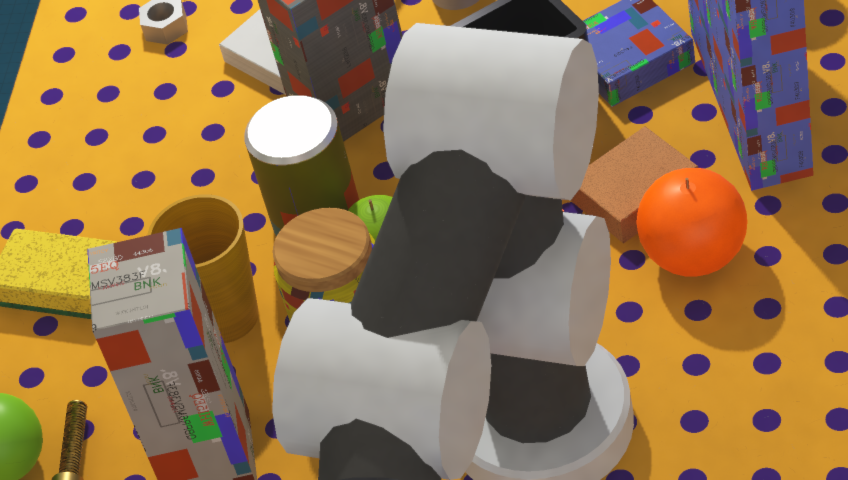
Operator: Tell me how far into the scene the bolt @ (72, 441) sits, measured from the camera.
[1] 6 feet
[2] 12 feet
Robot: 1
Operator: Give me the depth of the spot at pixel (487, 430).
[1] 5 feet
[2] 21 feet
[3] 11 feet
Robot: 1
Operator: What distance is there between the nut @ (164, 27) and the can @ (299, 159)? No need to be exact.
Robot: 1 foot.
